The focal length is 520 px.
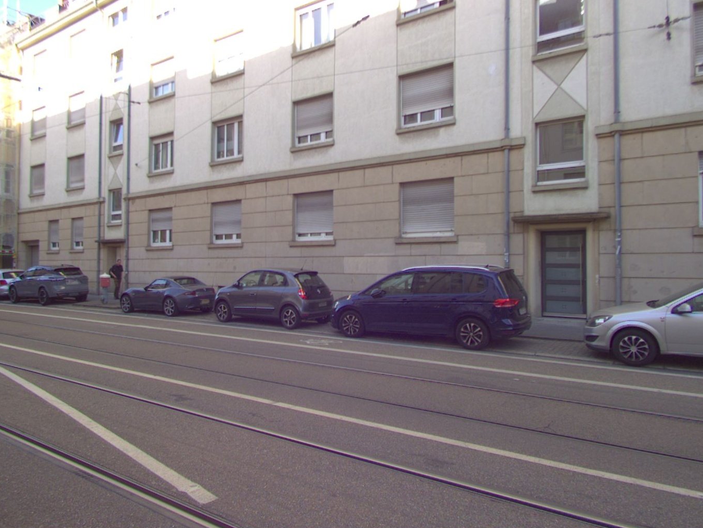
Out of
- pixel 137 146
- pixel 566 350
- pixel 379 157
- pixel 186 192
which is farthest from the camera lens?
pixel 137 146

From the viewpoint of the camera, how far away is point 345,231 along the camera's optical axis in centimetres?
1691

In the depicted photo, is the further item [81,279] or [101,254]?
[101,254]

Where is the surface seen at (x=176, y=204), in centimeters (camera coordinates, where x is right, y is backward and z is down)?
(-745, -2136, -247)

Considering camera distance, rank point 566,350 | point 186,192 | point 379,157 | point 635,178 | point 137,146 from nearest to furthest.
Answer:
point 566,350 < point 635,178 < point 379,157 < point 186,192 < point 137,146

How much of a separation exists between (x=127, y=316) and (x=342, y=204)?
26.6 ft

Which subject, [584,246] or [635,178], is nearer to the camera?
[635,178]

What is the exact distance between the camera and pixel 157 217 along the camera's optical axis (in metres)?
22.3

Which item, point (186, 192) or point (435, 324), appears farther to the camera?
point (186, 192)

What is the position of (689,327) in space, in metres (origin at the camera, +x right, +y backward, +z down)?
(5.31, -8.95, 0.97)

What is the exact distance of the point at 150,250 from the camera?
72.5 feet

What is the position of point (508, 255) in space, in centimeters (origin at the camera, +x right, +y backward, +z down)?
(406, -1413, -22)

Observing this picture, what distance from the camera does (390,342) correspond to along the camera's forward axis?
37.8 feet

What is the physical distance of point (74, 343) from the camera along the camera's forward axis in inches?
383

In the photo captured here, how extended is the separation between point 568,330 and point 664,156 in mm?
4335

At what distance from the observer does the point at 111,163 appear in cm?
2405

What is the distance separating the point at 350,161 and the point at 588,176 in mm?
7037

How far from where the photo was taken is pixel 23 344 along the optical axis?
30.7ft

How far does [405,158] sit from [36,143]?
77.4 feet

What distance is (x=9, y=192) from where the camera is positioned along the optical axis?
94.1 feet

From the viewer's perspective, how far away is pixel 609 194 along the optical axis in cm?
1307

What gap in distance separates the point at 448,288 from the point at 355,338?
7.69ft

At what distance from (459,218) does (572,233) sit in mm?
2833
